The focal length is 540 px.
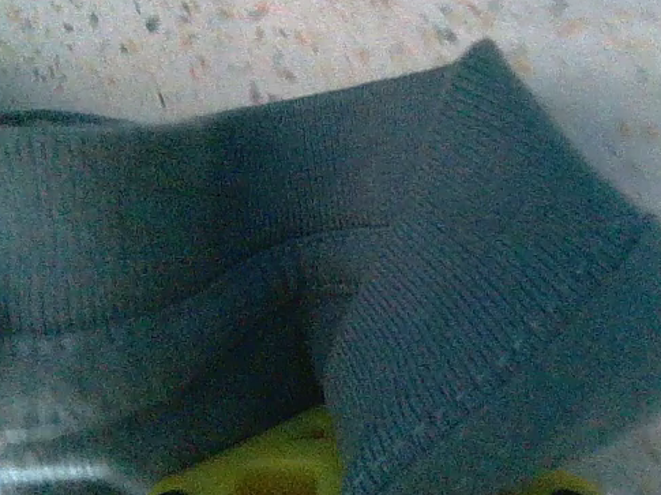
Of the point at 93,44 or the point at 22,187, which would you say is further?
the point at 93,44

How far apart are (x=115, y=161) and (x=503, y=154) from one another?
0.048 meters

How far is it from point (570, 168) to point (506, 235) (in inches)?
0.44

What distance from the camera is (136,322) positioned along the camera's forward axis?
0.070 meters

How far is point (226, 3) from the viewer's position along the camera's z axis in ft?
0.322

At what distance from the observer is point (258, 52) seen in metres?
0.097

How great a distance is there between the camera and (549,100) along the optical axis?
78mm

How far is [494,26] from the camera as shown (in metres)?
0.080

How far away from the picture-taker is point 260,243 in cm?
8.5

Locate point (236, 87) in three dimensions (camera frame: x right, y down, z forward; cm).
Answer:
(-1.7, -3.0, 10.0)

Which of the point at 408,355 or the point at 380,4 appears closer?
the point at 408,355

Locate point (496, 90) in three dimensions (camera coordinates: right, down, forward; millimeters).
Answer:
(22, -21, 70)

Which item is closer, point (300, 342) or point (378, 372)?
point (378, 372)

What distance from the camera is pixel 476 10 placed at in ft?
0.264

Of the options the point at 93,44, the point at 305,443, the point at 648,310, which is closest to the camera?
the point at 648,310

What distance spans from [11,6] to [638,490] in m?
0.156

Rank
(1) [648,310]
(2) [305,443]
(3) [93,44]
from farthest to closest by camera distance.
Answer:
(3) [93,44] > (2) [305,443] > (1) [648,310]

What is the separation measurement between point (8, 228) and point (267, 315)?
0.037 m

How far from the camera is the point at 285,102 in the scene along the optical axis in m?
0.086

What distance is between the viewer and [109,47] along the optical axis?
111mm

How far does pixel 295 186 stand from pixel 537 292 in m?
0.043

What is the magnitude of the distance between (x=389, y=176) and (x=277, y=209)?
1.9 centimetres

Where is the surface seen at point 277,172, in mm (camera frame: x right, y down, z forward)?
(-8, -12, 85)
